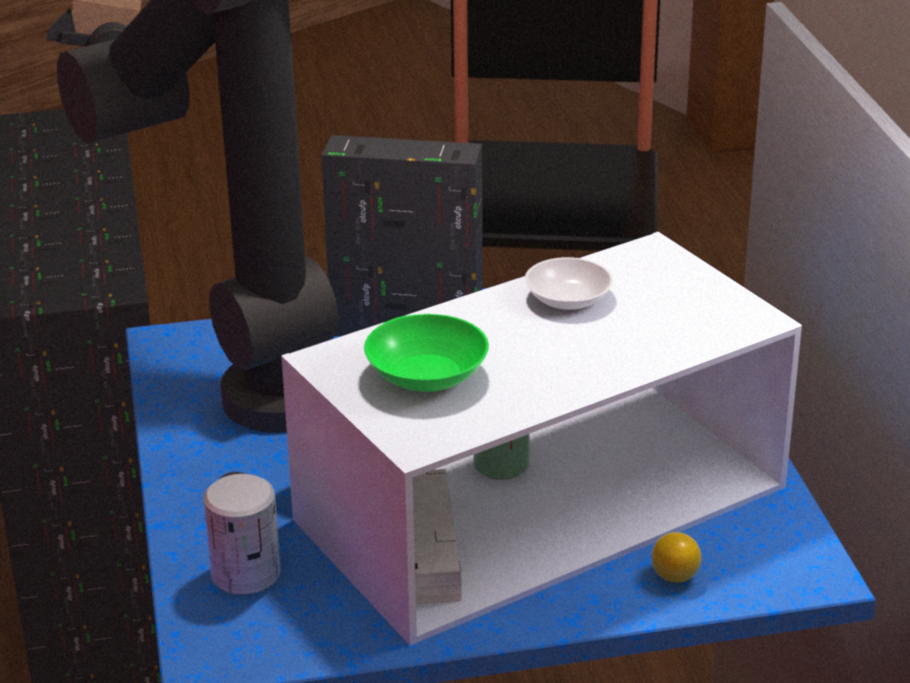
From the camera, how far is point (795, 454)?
2.503 meters

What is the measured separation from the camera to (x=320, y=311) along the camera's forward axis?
221.8 centimetres

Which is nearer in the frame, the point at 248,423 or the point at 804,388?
the point at 248,423

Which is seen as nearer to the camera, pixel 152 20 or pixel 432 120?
pixel 152 20

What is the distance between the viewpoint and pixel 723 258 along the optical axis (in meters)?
4.468

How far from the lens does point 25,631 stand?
3.111 metres

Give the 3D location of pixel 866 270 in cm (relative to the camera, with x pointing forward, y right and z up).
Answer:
(218.9, 47.7, 8.2)

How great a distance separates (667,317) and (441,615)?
0.407m

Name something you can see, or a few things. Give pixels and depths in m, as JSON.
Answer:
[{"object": "ball", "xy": [676, 557], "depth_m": 1.975}, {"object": "can", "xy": [242, 533], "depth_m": 1.950}]

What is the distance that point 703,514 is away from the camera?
209.6cm

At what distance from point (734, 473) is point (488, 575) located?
33.7 cm

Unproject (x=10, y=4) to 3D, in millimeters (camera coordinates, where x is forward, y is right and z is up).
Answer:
(5025, -1183, 897)

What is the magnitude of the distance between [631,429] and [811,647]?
19.63 inches

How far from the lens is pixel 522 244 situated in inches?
142.54

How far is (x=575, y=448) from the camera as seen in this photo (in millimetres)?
2207

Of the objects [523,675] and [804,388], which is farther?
[523,675]

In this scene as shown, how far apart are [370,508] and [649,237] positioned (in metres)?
0.522

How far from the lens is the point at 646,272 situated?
2140 millimetres
